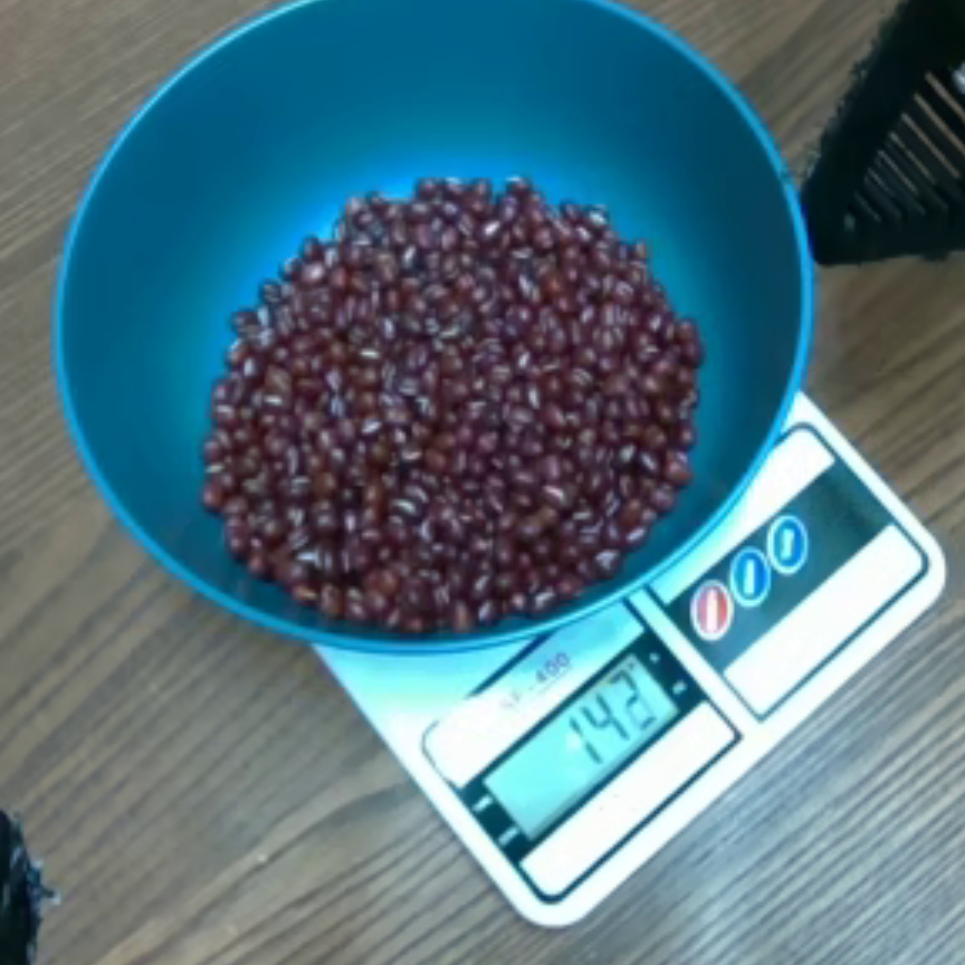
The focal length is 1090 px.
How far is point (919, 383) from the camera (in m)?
0.339
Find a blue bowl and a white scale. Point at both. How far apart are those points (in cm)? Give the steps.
Blue bowl: at (437, 72), depth ≈ 28.9 cm
White scale: at (571, 735), depth ≈ 29.1 cm
Gap across the image ≈ 18.1 cm
Depth gap = 29.1 − 28.9 = 0.2 cm
Straight-line distance = √(gap across the image² + depth gap²) = √(18.1² + 0.2²) = 18.1 cm
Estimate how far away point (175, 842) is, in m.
0.300
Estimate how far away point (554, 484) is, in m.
0.269
